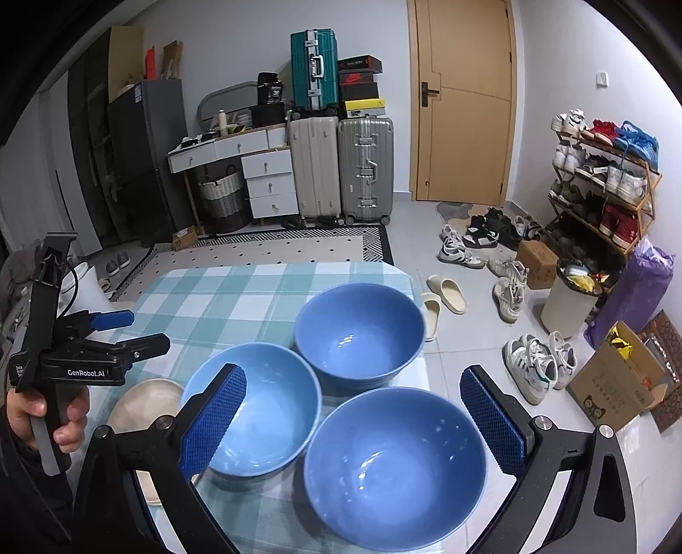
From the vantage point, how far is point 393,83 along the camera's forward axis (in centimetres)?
172.4

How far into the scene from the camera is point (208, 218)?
86.43 inches

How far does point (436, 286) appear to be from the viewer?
1.31 meters

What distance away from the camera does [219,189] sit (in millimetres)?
1818

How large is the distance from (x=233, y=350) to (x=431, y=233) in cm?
178.5

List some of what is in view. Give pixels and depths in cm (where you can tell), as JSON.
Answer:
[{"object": "beige plate", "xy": [145, 401], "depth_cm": 33.3}, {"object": "bin", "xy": [567, 298], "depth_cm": 89.8}, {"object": "cardboard box", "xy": [614, 375]}]

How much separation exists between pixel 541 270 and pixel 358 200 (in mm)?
1360

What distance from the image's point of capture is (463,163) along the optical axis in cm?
219.2

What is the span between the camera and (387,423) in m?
0.29

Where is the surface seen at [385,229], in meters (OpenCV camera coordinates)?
(0.251, -0.496, 1.920)

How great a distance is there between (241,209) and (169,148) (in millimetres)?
1010

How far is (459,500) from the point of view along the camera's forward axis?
19.6 centimetres

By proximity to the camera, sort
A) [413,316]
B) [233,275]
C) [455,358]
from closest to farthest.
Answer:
[413,316]
[233,275]
[455,358]

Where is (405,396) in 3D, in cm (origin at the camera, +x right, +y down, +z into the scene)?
(6.1, 11.9, 28.6)

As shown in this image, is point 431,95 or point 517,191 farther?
point 517,191

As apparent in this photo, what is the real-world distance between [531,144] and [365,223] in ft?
6.17

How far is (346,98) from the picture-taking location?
1.51 metres

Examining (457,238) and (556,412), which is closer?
(556,412)
